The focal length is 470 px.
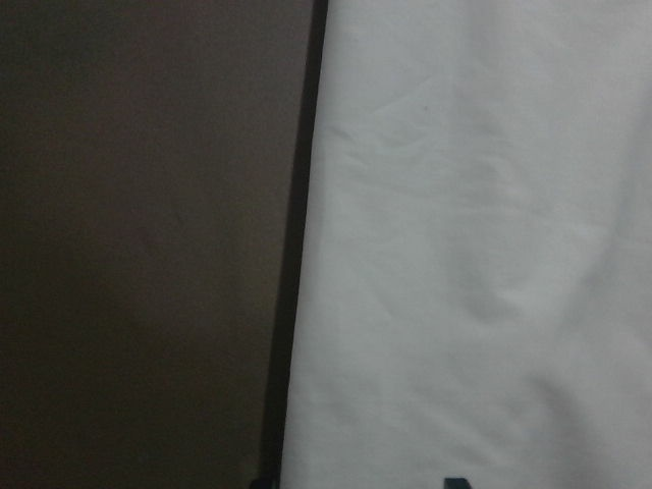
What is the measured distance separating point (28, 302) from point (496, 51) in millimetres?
207

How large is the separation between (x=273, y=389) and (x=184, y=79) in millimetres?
116

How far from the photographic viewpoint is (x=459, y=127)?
0.639 feet

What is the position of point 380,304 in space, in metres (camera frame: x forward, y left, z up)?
(0.174, -0.020, -0.021)

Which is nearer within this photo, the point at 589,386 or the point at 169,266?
the point at 169,266

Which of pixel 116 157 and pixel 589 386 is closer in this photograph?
pixel 116 157

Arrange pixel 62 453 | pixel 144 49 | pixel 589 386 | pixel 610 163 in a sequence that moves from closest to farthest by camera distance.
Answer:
pixel 62 453 < pixel 144 49 < pixel 589 386 < pixel 610 163

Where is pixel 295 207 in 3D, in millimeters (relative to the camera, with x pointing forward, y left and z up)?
(178, 11, 15)

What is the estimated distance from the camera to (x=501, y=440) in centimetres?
17.1

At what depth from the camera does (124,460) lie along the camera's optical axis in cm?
15.2

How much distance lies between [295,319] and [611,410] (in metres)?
0.143

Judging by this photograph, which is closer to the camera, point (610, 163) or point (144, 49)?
point (144, 49)

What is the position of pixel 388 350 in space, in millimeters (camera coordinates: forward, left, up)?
(171, -22, -37)

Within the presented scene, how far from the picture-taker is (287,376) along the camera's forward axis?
0.557 ft

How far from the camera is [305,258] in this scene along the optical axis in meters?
0.172

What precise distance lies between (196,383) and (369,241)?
0.079 metres

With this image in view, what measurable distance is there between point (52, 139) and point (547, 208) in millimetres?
189

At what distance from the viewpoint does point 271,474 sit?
0.539ft

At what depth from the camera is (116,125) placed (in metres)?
0.163

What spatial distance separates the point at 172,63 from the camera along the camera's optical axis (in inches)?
6.74

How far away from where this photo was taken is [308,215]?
0.572 feet

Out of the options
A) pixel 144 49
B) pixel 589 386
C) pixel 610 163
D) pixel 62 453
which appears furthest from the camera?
pixel 610 163
